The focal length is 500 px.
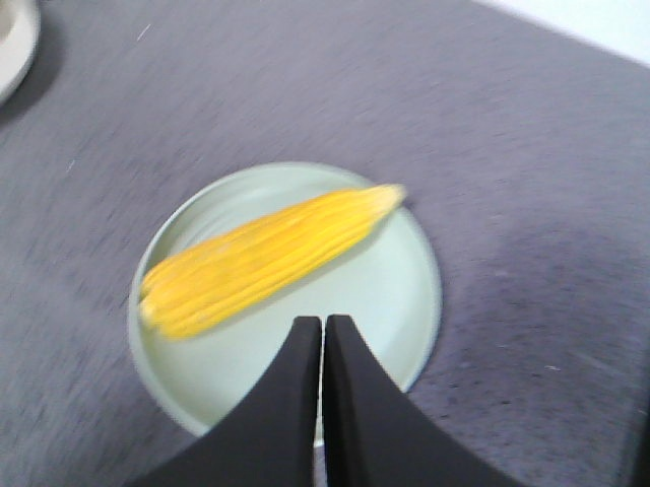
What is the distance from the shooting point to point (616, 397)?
318mm

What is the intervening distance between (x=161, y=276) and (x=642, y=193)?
0.37 meters

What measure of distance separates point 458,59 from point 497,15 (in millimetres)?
84

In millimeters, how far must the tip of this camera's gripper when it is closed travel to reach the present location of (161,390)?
203

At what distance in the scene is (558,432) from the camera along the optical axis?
0.30 m

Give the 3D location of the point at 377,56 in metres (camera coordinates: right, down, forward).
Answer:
(0.051, -0.161, 0.481)

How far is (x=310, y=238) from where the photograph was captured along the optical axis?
31.7 centimetres

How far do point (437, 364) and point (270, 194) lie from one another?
0.545 feet

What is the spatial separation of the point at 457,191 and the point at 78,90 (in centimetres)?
33.6

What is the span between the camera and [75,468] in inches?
11.21

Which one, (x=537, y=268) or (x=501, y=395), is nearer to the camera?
(x=501, y=395)

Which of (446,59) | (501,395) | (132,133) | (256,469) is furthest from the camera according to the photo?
(446,59)

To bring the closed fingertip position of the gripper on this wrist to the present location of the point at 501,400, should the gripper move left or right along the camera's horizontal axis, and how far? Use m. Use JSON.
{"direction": "right", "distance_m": 0.109}

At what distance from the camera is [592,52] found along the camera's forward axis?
0.49m

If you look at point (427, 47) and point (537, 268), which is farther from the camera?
point (427, 47)

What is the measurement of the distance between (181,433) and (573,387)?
24.2 cm

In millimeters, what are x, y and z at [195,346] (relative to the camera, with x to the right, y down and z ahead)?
(-80, 76, 314)

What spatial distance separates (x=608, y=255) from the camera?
1.220 feet

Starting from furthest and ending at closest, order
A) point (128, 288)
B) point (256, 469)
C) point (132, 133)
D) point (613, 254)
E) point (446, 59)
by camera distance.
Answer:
point (446, 59), point (132, 133), point (613, 254), point (128, 288), point (256, 469)

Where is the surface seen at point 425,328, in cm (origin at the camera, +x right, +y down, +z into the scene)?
(6.2, 6.4, 30.9)

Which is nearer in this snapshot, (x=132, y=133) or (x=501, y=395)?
(x=501, y=395)

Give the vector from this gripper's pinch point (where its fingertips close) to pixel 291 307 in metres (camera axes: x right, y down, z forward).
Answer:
(-0.021, 0.025, 0.212)

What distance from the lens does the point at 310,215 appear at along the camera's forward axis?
32.2 cm

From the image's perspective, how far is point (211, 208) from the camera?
36.1 centimetres

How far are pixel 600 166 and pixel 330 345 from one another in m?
0.39

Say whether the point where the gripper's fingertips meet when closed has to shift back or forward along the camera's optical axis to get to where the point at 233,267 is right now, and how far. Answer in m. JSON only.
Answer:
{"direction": "forward", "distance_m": 0.181}

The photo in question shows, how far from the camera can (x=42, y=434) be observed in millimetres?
293
